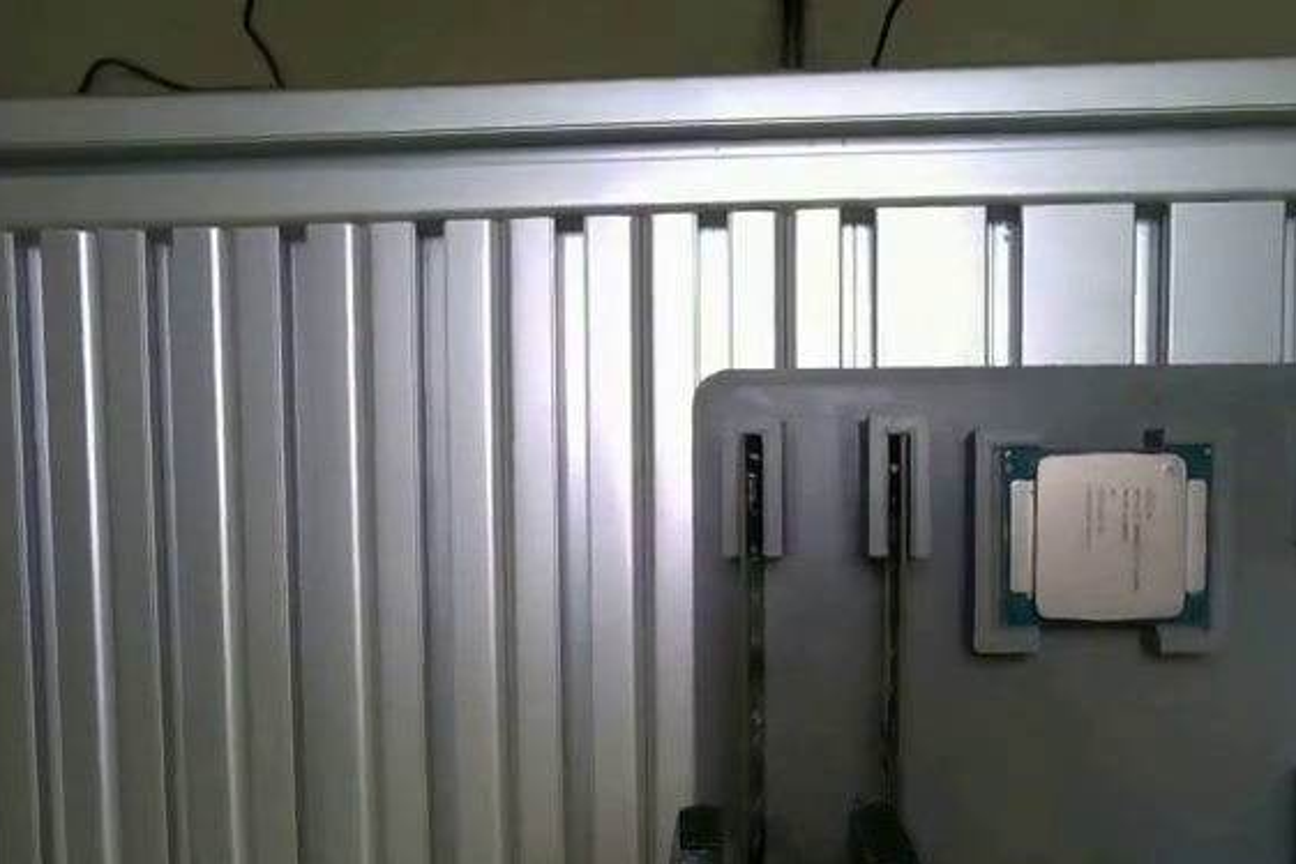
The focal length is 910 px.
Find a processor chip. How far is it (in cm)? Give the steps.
Position in the image: (1103, 537)
Edge pixels: (1109, 452), (1109, 620)
Size in pixels = 620 - 452 = 168 px
True size ≈ 4.2 cm
Distance = focal length * true size / size in pixels = 910 * 4.2 / 168 = 22.8 cm
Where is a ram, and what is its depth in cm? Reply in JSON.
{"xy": [750, 736], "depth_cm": 23.8}
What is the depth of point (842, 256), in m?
0.250
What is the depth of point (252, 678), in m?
0.263
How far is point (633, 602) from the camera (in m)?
0.255
